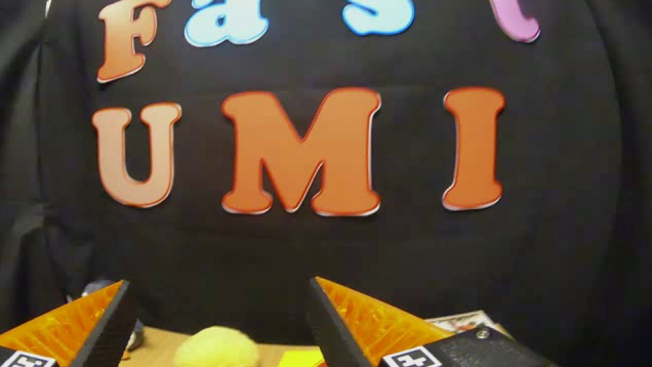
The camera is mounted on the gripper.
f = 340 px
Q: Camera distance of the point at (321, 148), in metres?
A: ~0.768 metres
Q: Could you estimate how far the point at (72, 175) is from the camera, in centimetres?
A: ~83.8 centimetres
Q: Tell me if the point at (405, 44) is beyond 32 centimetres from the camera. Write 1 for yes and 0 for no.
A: 1
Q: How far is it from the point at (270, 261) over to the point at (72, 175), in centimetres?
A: ~69.7 centimetres
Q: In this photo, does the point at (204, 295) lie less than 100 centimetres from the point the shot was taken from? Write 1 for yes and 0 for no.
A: 1
